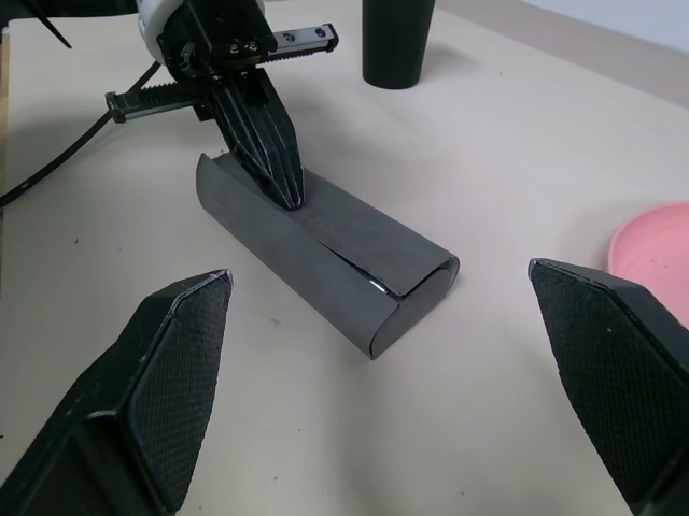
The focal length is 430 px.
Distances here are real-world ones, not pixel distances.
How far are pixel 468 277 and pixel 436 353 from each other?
58 millimetres

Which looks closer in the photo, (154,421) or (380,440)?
(154,421)

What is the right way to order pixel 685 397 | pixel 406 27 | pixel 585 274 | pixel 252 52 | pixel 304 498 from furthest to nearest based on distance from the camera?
pixel 406 27 > pixel 252 52 > pixel 304 498 > pixel 585 274 > pixel 685 397

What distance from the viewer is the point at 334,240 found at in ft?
0.699

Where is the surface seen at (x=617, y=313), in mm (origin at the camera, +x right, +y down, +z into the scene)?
(46, 9, 70)

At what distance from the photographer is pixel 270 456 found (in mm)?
168

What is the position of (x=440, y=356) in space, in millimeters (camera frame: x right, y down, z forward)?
(49, 48, 204)

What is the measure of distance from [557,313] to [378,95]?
0.370m

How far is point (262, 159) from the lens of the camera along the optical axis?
0.224 meters

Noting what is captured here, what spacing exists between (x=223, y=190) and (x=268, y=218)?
0.036 metres

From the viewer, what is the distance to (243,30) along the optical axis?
0.212 meters

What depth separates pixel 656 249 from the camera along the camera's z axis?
25.9 cm

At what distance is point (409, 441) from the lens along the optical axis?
0.173 metres

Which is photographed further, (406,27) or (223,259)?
(406,27)

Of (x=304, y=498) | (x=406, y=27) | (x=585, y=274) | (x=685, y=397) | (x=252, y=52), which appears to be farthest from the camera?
(x=406, y=27)

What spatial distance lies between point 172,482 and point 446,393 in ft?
0.479

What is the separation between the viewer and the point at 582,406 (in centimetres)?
7.9

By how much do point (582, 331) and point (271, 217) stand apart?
17.0cm

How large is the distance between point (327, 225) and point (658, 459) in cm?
17.4

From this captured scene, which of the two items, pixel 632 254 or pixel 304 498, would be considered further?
pixel 632 254

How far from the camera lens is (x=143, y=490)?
2.42 inches

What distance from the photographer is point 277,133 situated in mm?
230

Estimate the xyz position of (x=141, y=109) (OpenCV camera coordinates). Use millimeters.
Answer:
(-107, -80, 227)
